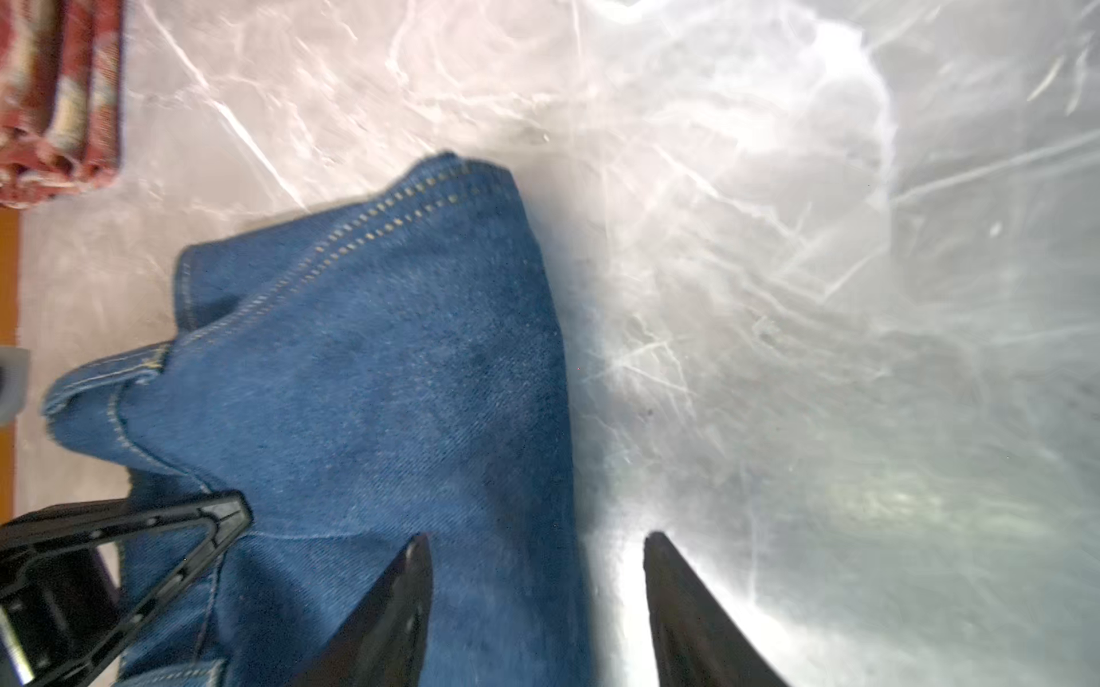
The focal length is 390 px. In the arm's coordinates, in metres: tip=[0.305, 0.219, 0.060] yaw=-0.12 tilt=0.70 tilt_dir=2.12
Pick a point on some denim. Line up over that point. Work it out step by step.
Denim: pixel (368, 387)
Going straight down, the gripper lands at: (592, 495)
Gap right in the picture ≈ -0.070 m
Gap up in the picture ≈ 0.035 m
Picture right, in the arm's axes = (cos(yaw), sin(yaw)) = (cos(-0.12), sin(-0.12)) = (0.993, -0.120)
Picture up, in the arm's axes = (-sin(yaw), cos(yaw)) = (0.120, 0.993)
Move = gap right * picture right + gap up * picture up = -0.070 * (0.993, -0.120) + 0.035 * (0.120, 0.993) = (-0.065, 0.043) m
Goal = tip + move = (0.305, 0.219) + (-0.065, 0.043) = (0.240, 0.262) m
Length of the move = sqrt((-0.065)^2 + 0.043^2) = 0.078 m
Already lined up (within 0.02 m)? 0.078 >= 0.02, so no
